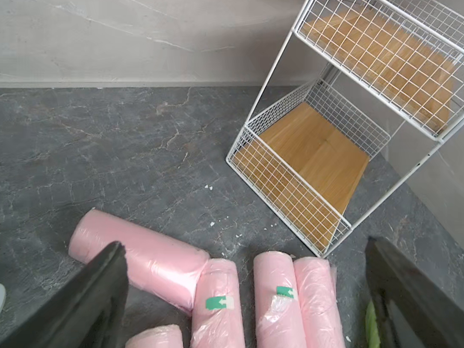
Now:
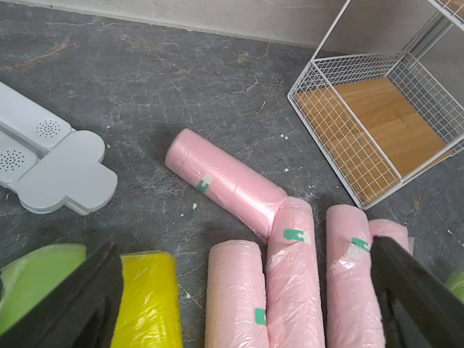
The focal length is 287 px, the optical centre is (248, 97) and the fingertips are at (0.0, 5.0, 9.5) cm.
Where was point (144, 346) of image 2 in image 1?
out of view
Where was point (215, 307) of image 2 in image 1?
out of view
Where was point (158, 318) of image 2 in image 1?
out of view
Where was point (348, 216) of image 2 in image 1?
[272, 263]
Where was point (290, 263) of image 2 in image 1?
[212, 337]
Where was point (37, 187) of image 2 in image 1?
out of view
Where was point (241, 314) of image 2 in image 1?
out of view
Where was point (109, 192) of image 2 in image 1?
out of view
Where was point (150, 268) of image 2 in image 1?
out of view
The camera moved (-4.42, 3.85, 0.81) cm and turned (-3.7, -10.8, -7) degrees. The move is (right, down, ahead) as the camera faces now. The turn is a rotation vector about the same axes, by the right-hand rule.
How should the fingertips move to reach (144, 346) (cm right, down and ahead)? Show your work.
In image 1: out of view, so can't triangulate
Depth ≈ 18.8 cm
Right of the camera ≈ -6.8 cm
Down from the camera ≈ 15.4 cm
Offset = (right, down, depth) - fingertips = (-6.8, 15.4, 18.8) - (0.0, 5.0, 9.5) = (-6.8, 10.4, 9.3) cm
Between the fingers? no
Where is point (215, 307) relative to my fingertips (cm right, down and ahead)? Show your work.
In image 1: out of view, so can't triangulate
Depth ≈ 22.8 cm
Right of the camera ≈ -2.6 cm
Down from the camera ≈ 15.6 cm
Offset = (right, down, depth) - fingertips = (-2.6, 15.6, 22.8) - (0.0, 5.0, 9.5) = (-2.6, 10.6, 13.3) cm
Between the fingers? no
